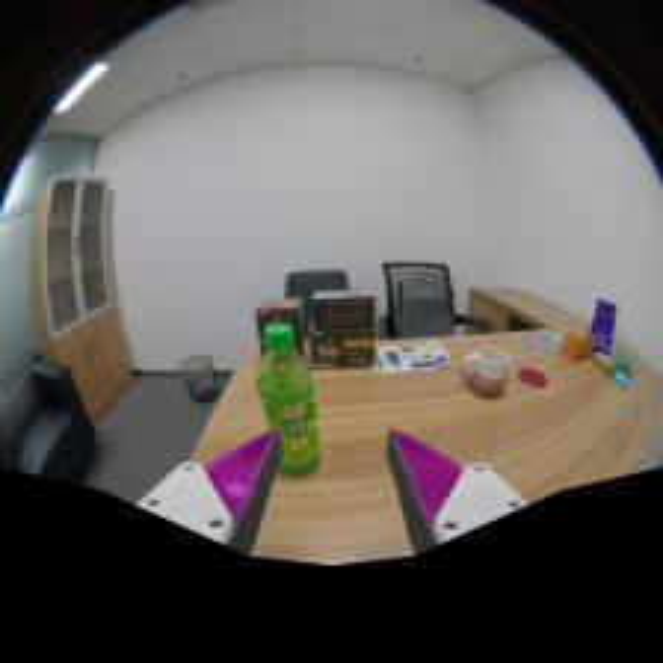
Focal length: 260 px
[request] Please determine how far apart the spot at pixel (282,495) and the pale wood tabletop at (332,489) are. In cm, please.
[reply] Straight line: 6.9 centimeters.
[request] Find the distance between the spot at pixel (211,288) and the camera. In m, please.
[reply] Close to 1.788 meters.
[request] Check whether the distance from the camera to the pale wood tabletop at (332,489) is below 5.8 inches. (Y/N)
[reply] N.
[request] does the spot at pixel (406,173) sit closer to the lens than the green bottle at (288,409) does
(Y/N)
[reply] N.
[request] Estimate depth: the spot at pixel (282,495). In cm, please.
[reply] I'd say 29.0 centimeters.
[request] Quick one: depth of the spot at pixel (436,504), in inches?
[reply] 2.8 inches, roughly.
